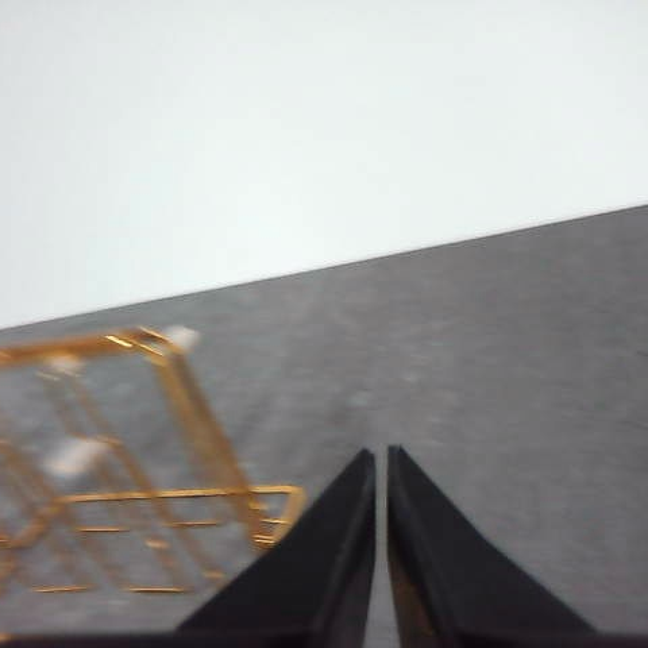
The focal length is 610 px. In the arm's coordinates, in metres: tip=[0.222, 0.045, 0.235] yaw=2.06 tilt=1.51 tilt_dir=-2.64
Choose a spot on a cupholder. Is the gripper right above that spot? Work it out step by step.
Cupholder: pixel (85, 461)
Spot straight below the gripper: below the image
Offset right in the image ≈ -0.168 m
Offset up in the image ≈ 0.142 m
Image right, in the arm's axes = (cos(yaw), sin(yaw)) = (cos(2.06), sin(2.06)) = (-0.470, 0.883)
Image up, in the arm's axes = (-sin(yaw), cos(yaw)) = (-0.883, -0.470)
Move = offset right × image right + offset up × image up = -0.168 × (-0.470, 0.883) + 0.142 × (-0.883, -0.470) = (-0.046, -0.215) m
New position = tip + move = (0.222, 0.045) + (-0.046, -0.215) = (0.176, -0.170) m
Length of the move = √((-0.046)² + (-0.215)²) = 0.220 m
Lined up (within 0.02 m)? 0.220 ≥ 0.02, so no
